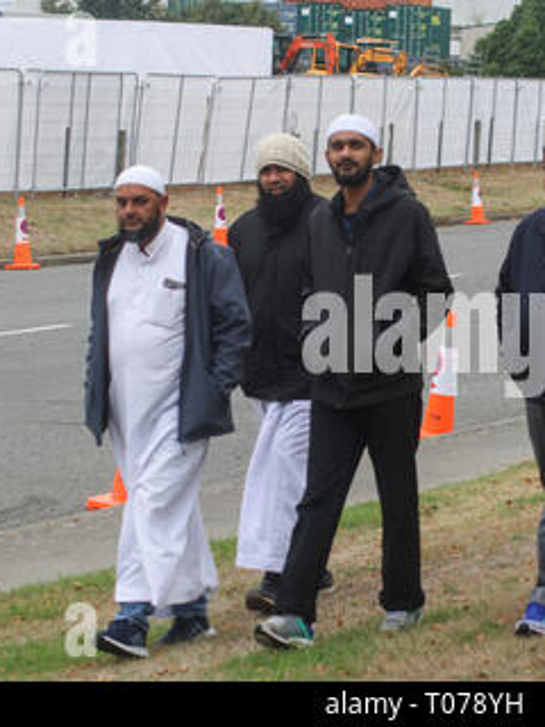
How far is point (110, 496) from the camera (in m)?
9.570
